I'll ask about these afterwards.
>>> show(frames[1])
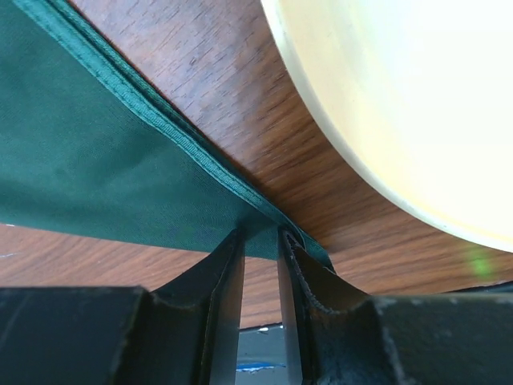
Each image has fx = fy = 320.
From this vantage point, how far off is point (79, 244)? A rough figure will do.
The z-distance from the camera to point (79, 244) is 18cm.
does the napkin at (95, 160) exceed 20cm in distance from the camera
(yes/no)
No
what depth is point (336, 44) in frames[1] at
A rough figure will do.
The camera depth at point (336, 44) in frames[1] is 7cm.
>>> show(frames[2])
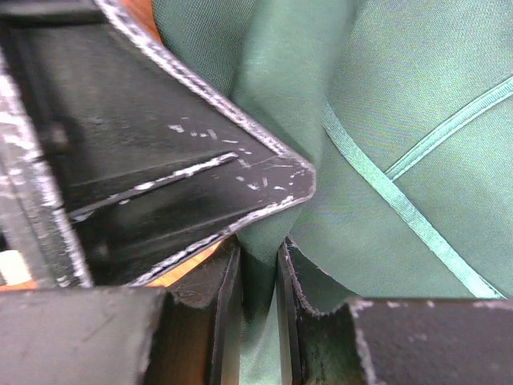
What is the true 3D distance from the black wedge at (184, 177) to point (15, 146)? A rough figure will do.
The distance of the black wedge at (184, 177) from point (15, 146) is about 4cm.
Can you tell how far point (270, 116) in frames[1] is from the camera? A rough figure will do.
Point (270, 116) in frames[1] has a depth from the camera of 11cm.
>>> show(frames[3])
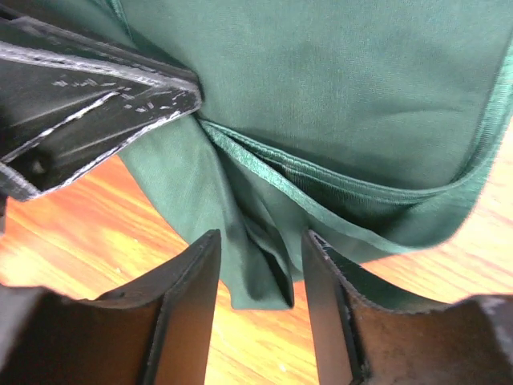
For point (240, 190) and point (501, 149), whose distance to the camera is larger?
Of point (240, 190) and point (501, 149), the camera is farther from point (240, 190).
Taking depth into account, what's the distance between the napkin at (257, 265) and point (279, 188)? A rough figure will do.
As the crow flies, the napkin at (257, 265) to point (279, 188) is 5cm.
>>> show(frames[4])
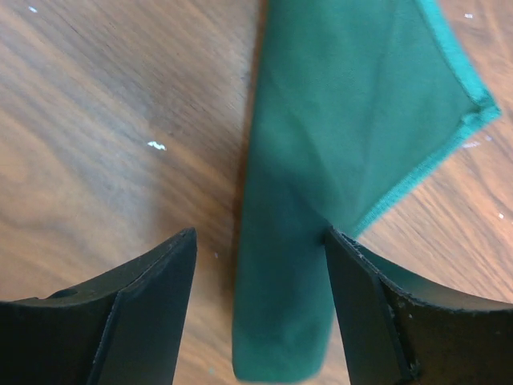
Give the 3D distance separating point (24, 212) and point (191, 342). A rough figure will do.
Measured point to point, point (24, 212) and point (191, 342) are 12cm apart.
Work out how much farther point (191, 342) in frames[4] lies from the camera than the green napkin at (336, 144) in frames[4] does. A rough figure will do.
Relative to the green napkin at (336, 144) in frames[4], point (191, 342) in frames[4] is further back by 3cm.
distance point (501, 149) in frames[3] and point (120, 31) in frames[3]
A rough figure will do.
As the crow flies, point (501, 149) in frames[3] to point (120, 31) in frames[3] is 17cm.
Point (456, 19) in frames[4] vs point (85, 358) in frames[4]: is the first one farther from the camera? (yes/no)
Yes
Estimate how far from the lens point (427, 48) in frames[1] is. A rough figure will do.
Point (427, 48) in frames[1] sits 8cm from the camera.
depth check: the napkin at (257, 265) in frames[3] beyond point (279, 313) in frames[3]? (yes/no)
No
